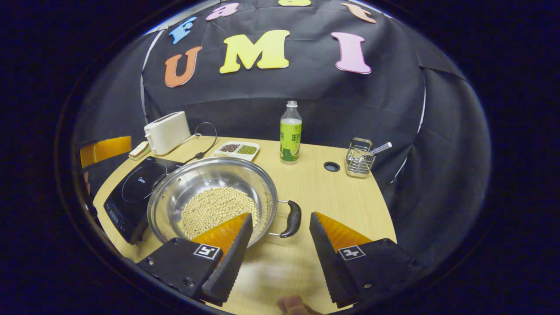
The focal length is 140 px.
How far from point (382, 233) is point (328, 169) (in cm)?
27.0

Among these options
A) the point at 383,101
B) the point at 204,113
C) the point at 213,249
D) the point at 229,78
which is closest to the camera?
the point at 213,249

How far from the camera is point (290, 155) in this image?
1.422 feet

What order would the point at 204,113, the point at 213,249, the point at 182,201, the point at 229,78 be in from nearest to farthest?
1. the point at 213,249
2. the point at 182,201
3. the point at 229,78
4. the point at 204,113

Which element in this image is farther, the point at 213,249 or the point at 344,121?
the point at 344,121

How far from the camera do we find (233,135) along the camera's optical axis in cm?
75.4

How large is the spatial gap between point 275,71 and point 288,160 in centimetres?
47.9

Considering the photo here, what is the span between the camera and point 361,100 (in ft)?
1.715

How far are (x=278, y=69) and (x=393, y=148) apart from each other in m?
0.762

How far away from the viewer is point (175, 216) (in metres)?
0.221

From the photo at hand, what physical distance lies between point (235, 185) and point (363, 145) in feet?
1.352

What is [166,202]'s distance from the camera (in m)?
0.229

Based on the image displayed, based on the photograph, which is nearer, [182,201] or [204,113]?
[182,201]

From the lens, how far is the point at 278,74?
535 millimetres

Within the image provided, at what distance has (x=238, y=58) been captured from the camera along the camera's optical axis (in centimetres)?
50.4

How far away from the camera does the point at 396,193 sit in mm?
657

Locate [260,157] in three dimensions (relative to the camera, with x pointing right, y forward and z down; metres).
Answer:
(-0.071, 0.495, -0.016)

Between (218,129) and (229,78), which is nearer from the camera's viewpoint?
(229,78)

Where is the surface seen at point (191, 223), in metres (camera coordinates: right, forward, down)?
(-0.188, 0.224, 0.149)

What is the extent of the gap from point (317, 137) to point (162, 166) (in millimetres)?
674

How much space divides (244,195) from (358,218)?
26.4cm

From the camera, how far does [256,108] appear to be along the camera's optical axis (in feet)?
2.120

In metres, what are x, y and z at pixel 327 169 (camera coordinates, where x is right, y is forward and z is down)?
(0.144, 0.422, 0.031)
